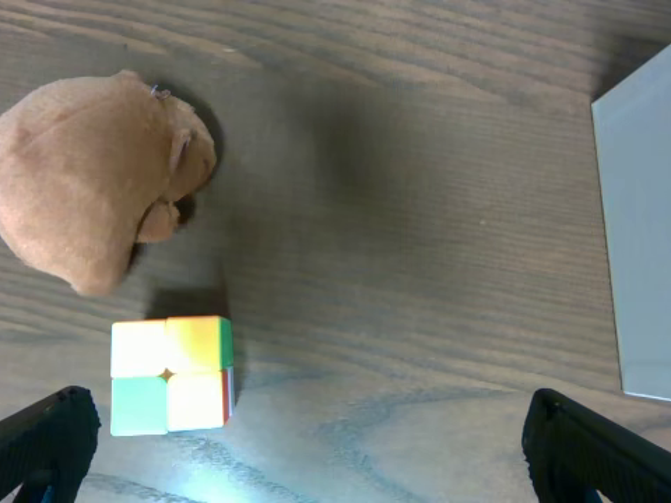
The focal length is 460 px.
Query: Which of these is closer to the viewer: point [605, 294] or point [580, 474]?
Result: Point [580, 474]
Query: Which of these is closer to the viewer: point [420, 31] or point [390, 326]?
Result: Point [390, 326]
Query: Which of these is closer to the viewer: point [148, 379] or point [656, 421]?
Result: Point [148, 379]
